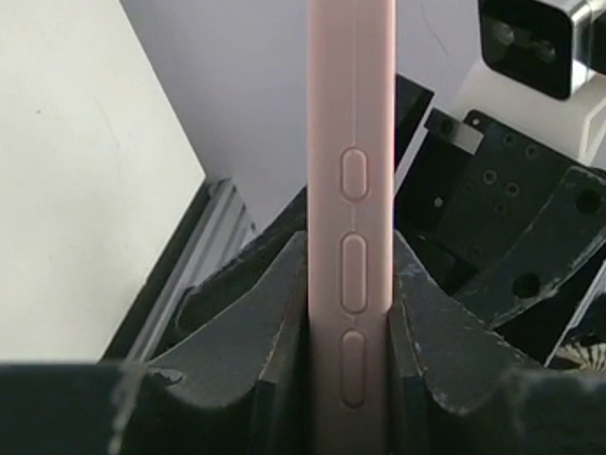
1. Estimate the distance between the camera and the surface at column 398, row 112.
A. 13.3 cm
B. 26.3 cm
B
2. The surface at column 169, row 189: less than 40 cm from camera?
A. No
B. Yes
A
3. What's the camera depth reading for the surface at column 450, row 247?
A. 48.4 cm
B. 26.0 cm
B
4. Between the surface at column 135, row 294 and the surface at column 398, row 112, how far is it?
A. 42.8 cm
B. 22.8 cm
A
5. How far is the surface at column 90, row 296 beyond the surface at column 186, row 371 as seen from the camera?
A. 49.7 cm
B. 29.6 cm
A
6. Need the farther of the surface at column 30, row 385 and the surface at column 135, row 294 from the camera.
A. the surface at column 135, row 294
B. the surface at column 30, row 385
A
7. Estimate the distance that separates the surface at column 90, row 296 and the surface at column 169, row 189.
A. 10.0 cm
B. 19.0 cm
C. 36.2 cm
B
